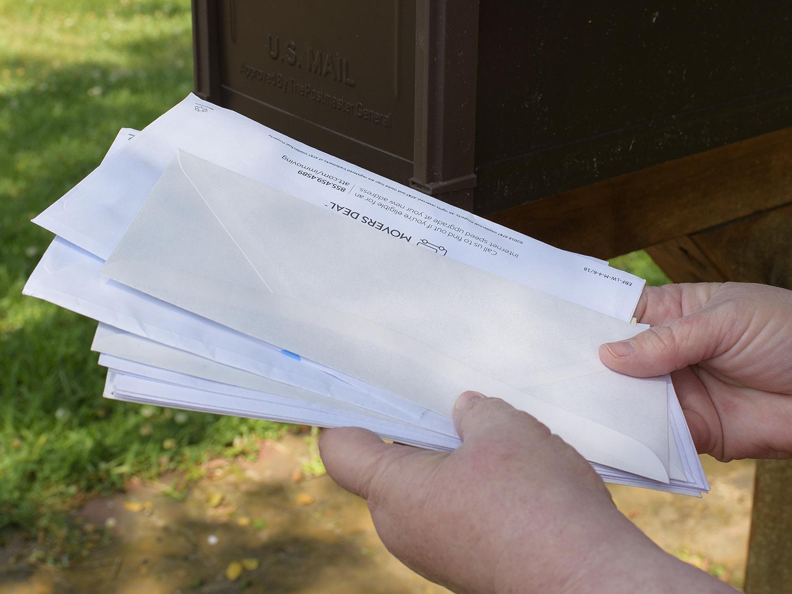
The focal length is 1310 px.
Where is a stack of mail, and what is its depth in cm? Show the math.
Pixel: (343, 299)
Opposite edges: (44, 213), (676, 399)
Size in the image = sqrt((676 - 44)^2 + (399 - 213)^2) = 659 px
True size ≈ 26.0 cm
Depth = focal length * true size / size in the image = 1310 * 26.0 / 659 = 51.7 cm
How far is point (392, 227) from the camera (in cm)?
54.7
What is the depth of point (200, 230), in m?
0.522
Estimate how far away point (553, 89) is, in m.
0.595
